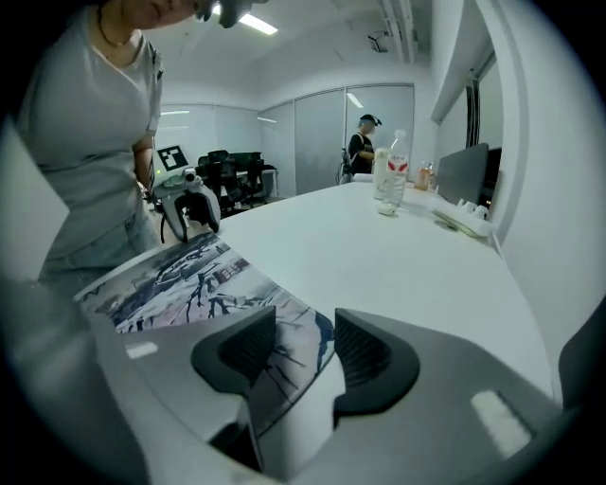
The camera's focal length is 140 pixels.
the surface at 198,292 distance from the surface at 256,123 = 4.482 m
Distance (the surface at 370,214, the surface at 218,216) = 0.353 m
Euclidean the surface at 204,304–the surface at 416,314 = 0.206 m
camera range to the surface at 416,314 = 0.103 m
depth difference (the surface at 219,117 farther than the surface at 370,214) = 2.060 m
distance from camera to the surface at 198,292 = 0.133 m
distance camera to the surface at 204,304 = 0.120 m
